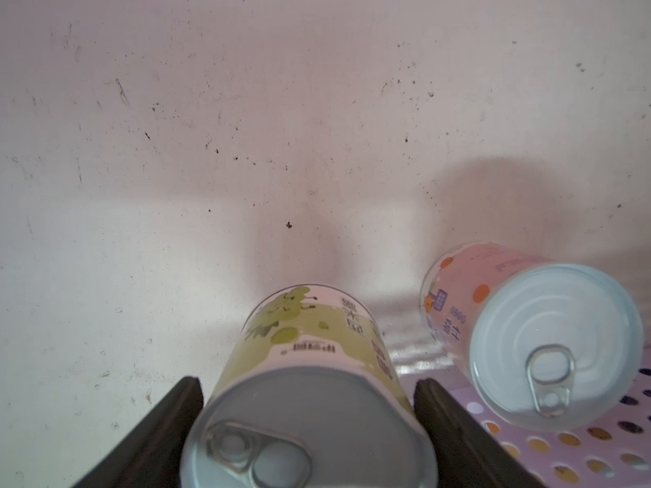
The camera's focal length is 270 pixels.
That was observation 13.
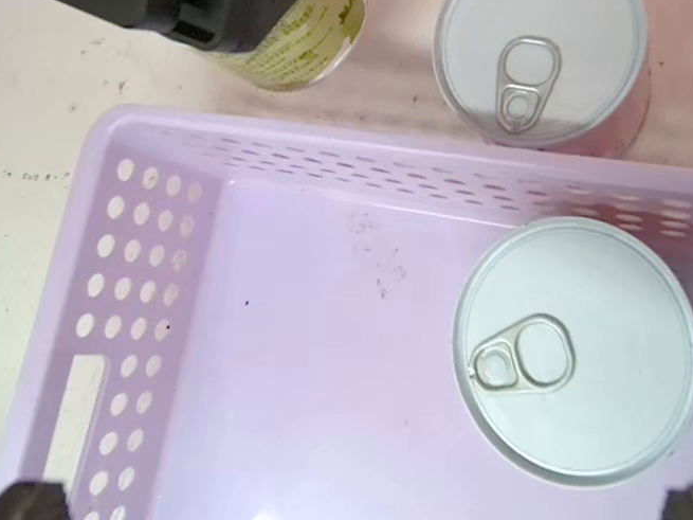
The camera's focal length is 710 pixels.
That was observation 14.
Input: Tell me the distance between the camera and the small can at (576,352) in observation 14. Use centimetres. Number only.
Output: 22.9
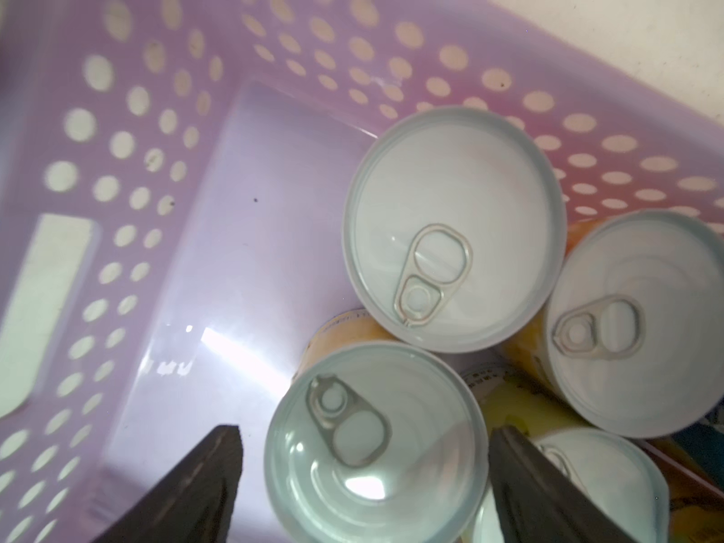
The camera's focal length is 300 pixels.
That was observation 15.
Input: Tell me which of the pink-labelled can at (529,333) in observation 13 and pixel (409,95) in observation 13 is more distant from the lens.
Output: pixel (409,95) in observation 13
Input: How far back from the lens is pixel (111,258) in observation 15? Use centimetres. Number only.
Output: 12.5
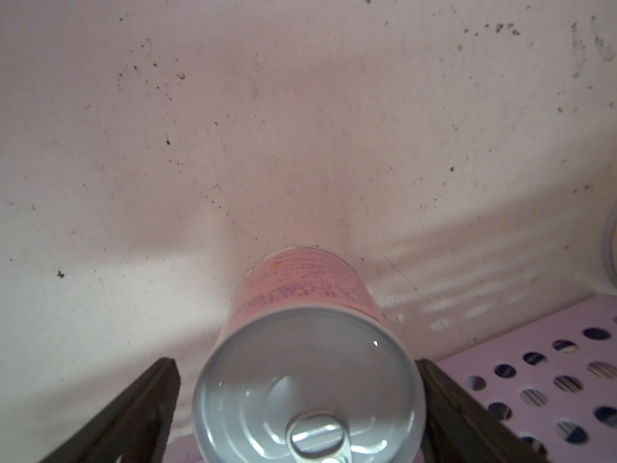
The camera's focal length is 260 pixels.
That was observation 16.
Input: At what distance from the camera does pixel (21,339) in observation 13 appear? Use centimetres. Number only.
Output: 18.4
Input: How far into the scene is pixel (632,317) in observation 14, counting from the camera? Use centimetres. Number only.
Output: 22.3
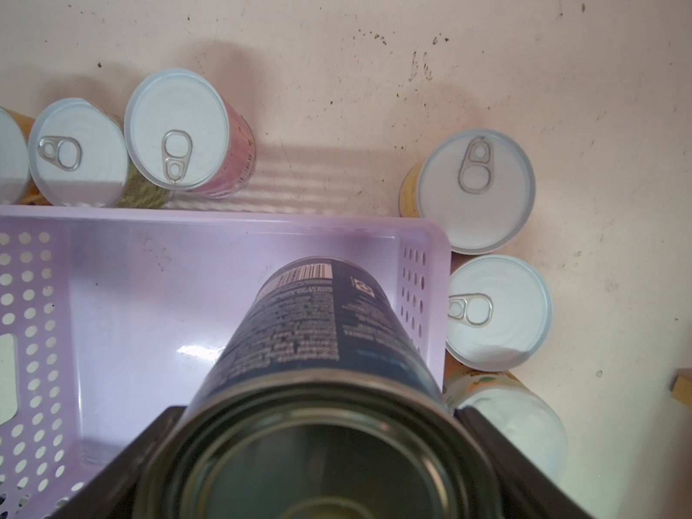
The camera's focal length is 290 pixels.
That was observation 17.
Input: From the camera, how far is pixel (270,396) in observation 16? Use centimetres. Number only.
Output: 8.4
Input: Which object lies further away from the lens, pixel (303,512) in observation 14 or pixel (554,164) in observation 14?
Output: pixel (303,512) in observation 14
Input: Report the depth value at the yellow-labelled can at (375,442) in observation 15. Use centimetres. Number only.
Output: 10.1
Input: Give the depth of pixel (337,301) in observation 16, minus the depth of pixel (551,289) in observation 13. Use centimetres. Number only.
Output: -4.6
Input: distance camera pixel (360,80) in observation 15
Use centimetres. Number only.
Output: 13.0
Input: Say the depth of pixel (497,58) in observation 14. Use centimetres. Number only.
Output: 25.1
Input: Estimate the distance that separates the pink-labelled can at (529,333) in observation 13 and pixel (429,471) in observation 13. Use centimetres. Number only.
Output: 9.4
